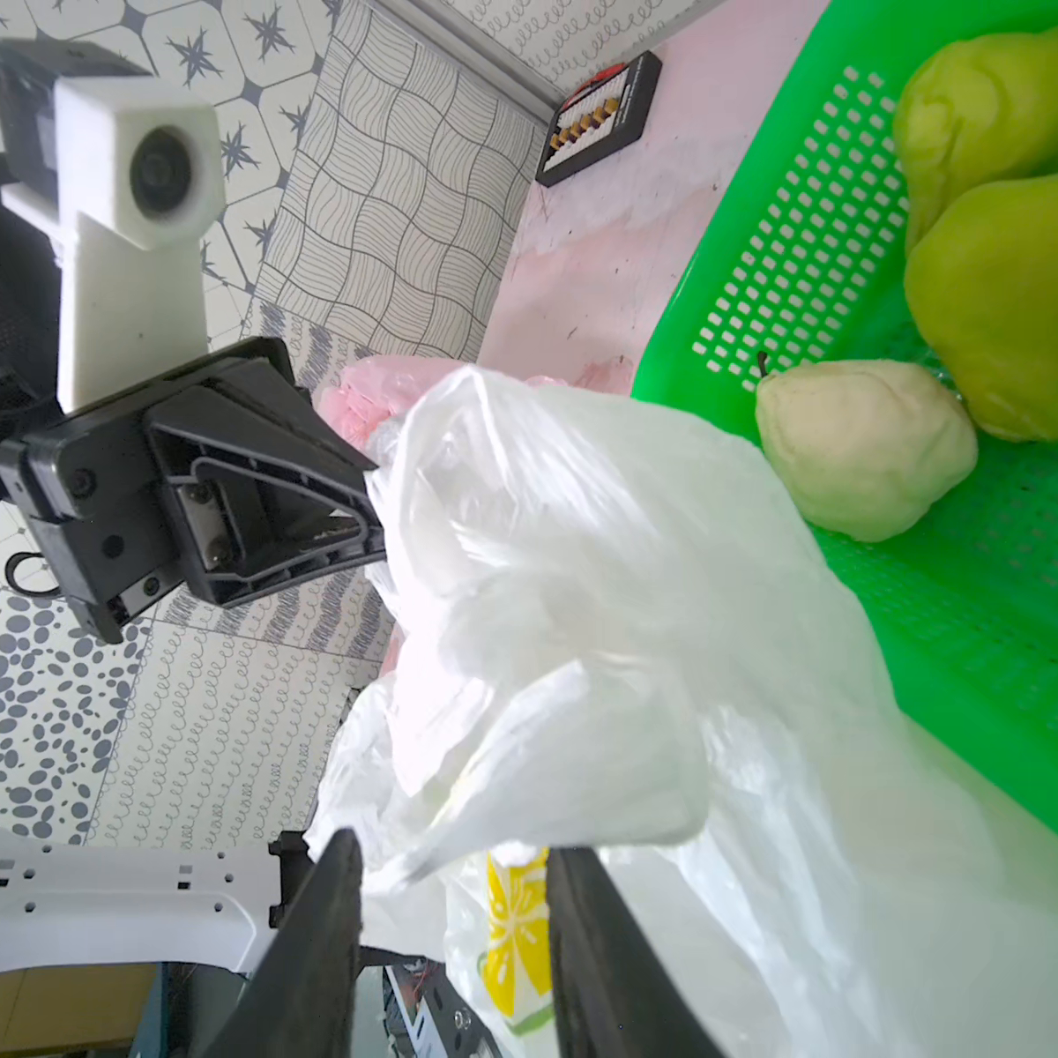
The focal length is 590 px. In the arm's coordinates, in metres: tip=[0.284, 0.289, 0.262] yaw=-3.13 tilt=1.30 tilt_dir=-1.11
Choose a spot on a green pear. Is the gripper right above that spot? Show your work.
Green pear: at (1050, 262)
Going straight down, the gripper lands at: (449, 855)
Offset right in the picture ≈ 0.097 m
Offset up in the picture ≈ 0.167 m
Picture right, in the arm's axes = (cos(yaw), sin(yaw)) = (cos(-3.13), sin(-3.13)) = (-1.000, -0.012)
Picture up, in the arm's axes = (-sin(yaw), cos(yaw)) = (0.012, -1.000)
Move = offset right * picture right + offset up * picture up = 0.097 * (-1.000, -0.012) + 0.167 * (0.012, -1.000) = (-0.095, -0.168) m
New position = tip + move = (0.284, 0.289) + (-0.095, -0.168) = (0.189, 0.121) m
Distance to move = sqrt((-0.095)^2 + (-0.168)^2) = 0.193 m
Lined up (within 0.02 m)? 0.193 >= 0.02, so no
